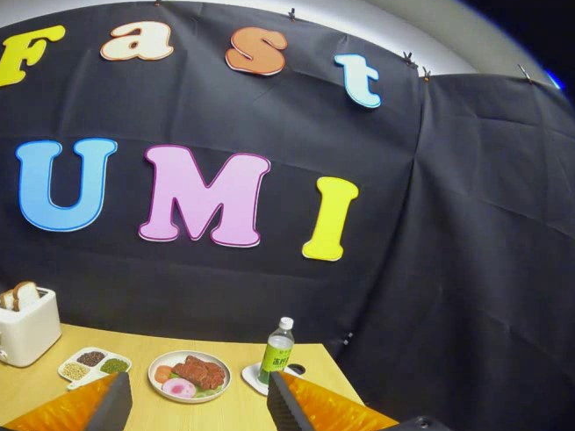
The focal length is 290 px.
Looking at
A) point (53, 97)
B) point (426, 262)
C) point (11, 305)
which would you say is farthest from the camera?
point (426, 262)

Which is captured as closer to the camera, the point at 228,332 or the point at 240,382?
the point at 240,382

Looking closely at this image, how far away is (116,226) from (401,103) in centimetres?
104.2

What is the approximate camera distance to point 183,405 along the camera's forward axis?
44.2 centimetres

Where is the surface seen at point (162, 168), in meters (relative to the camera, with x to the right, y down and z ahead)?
(-0.310, -0.150, 0.687)

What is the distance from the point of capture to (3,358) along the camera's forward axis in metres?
0.34

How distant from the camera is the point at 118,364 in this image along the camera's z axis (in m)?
0.52

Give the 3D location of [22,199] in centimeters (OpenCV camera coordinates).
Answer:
(-72.3, -9.6, 55.8)

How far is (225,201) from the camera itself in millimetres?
746

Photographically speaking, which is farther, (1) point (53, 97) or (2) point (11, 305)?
(1) point (53, 97)

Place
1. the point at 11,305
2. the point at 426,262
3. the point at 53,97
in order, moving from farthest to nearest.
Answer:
1. the point at 426,262
2. the point at 53,97
3. the point at 11,305

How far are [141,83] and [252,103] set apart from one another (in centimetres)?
31.1

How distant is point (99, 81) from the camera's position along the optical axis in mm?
612

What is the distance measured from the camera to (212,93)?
716 millimetres

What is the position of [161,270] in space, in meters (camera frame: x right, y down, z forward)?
(-0.338, 0.169, 0.712)

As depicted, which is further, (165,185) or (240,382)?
(165,185)

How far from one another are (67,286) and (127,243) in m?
0.25

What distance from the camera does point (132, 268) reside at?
68.5 cm

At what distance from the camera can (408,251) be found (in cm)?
90.6

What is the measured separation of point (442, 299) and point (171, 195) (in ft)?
2.88

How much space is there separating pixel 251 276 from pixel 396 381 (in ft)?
2.21

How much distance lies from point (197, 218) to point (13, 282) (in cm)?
64.0

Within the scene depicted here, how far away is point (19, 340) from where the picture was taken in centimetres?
37.2
